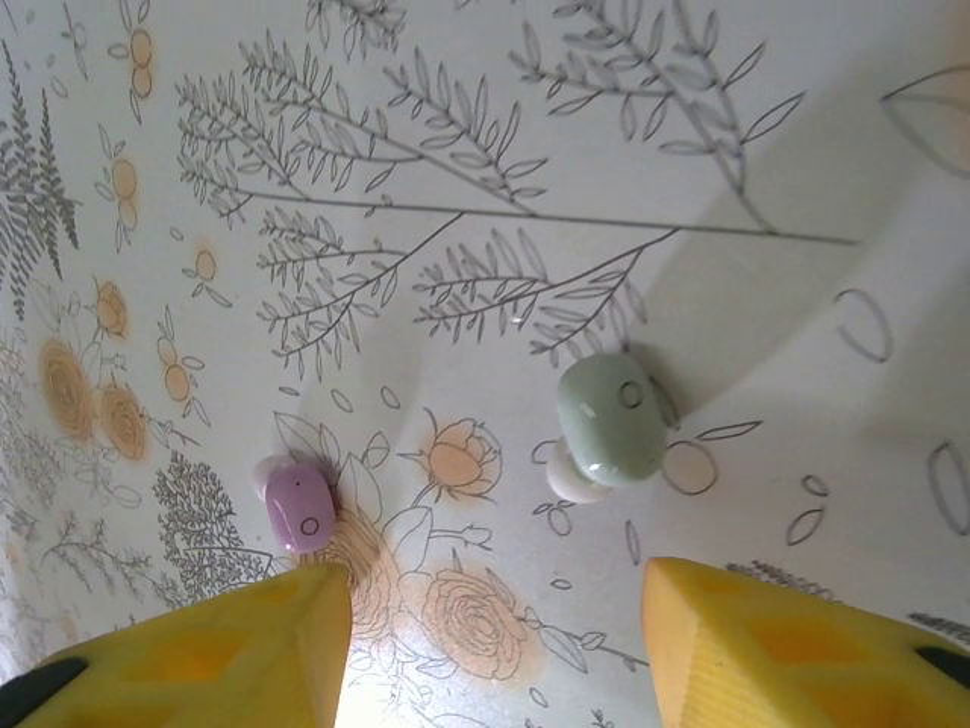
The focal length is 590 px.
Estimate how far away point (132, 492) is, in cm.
21.1
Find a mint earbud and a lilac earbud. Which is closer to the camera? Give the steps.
Mint earbud: pixel (611, 420), depth: about 9.2 cm
Lilac earbud: pixel (299, 507), depth: about 13.9 cm
Compare the depths: 9.2 < 13.9
Closer: mint earbud
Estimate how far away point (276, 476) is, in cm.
14.1
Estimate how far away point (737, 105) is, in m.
0.083
